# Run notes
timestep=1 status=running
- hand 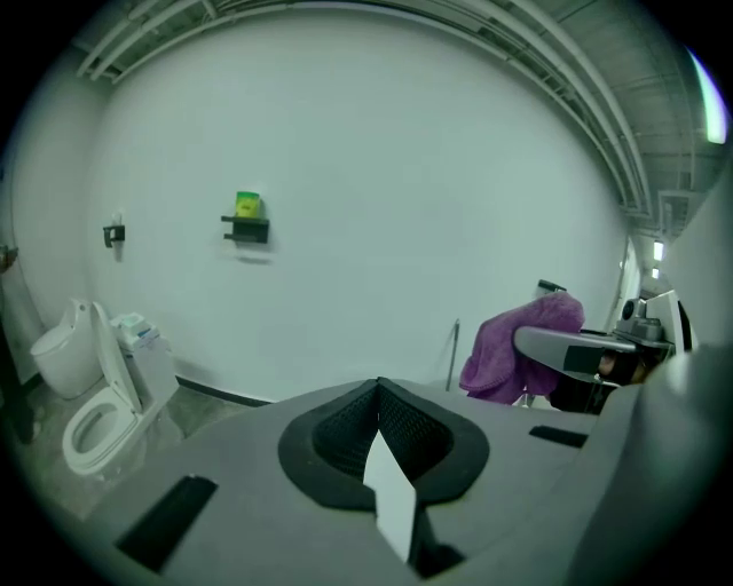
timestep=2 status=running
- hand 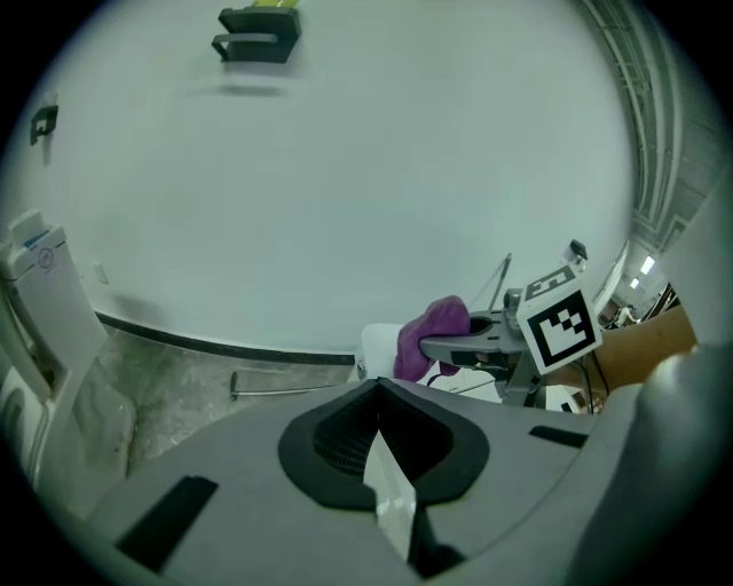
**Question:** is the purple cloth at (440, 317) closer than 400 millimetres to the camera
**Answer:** Yes.

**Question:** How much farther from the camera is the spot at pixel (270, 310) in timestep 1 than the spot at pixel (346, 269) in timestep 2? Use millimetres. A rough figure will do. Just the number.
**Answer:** 197

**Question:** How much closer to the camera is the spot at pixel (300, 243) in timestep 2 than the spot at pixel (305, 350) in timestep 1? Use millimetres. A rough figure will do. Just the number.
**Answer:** 364

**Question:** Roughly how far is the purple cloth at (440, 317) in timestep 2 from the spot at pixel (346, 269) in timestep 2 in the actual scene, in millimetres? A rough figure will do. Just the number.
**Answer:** 382

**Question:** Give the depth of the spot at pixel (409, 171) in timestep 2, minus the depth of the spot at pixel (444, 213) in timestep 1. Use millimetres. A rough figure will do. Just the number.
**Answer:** -309

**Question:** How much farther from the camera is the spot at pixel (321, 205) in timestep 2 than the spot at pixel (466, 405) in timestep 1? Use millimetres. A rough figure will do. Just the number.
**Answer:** 337

